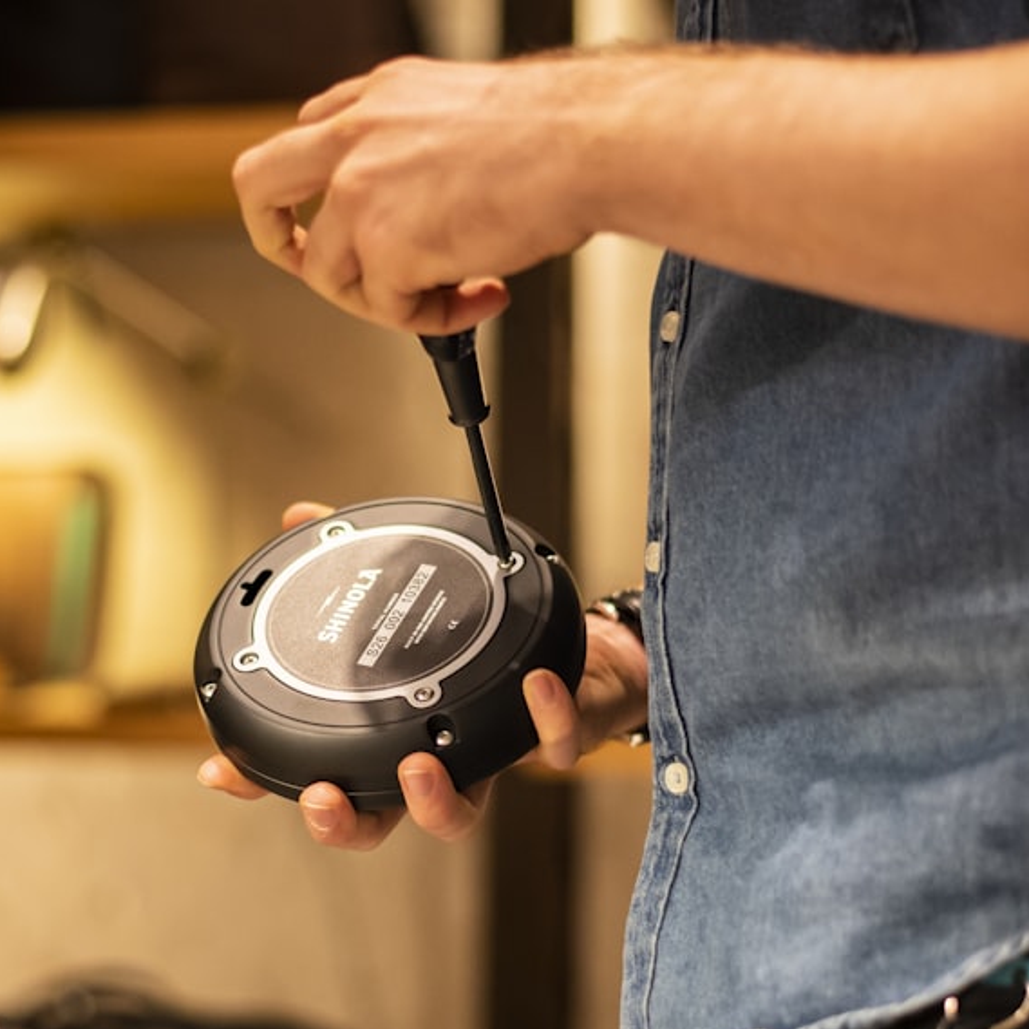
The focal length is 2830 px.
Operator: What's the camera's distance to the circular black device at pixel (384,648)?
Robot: 92.0 cm
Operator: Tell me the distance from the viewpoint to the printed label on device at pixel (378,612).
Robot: 93.0 cm
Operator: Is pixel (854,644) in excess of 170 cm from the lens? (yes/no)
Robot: No
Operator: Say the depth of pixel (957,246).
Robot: 75.8 cm
